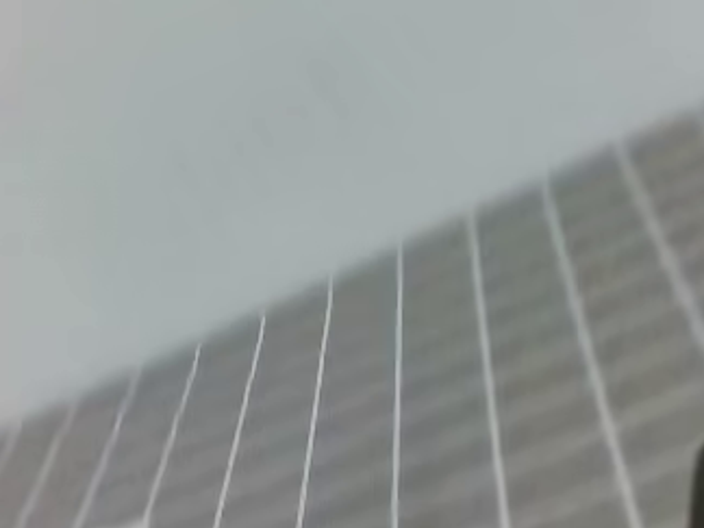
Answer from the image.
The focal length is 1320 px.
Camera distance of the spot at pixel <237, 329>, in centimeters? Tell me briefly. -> The distance from the camera to the spot at pixel <237, 329> is 79.4 cm.
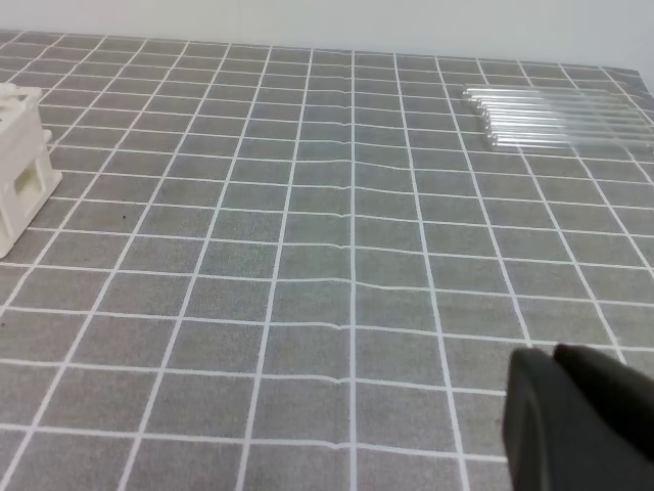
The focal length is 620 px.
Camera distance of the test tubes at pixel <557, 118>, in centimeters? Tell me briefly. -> The distance from the camera to the test tubes at pixel <557, 118> is 58.1 cm.
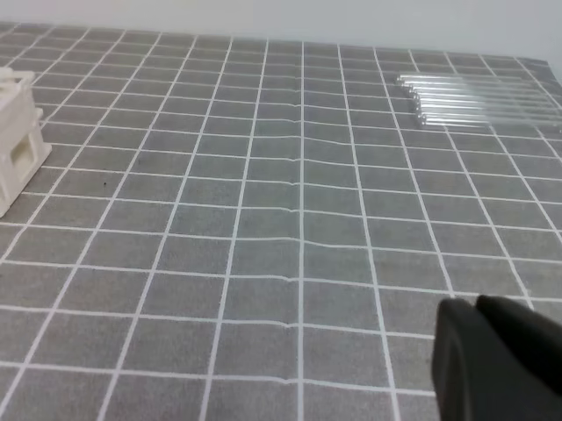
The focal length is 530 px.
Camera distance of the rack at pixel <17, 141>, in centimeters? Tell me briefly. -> The distance from the camera to the rack at pixel <17, 141> is 37.8 cm.
